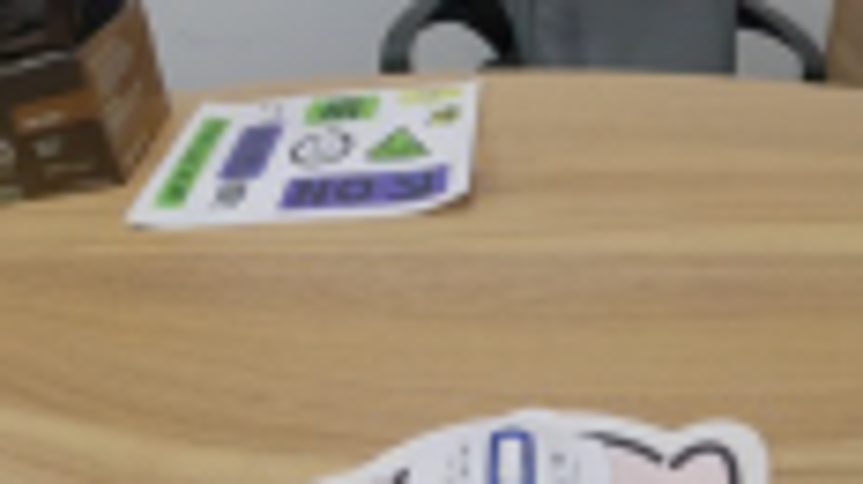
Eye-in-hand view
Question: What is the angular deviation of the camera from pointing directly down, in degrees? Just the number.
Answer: 51

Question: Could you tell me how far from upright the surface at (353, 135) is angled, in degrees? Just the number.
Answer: 89

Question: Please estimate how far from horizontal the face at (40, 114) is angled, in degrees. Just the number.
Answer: 88

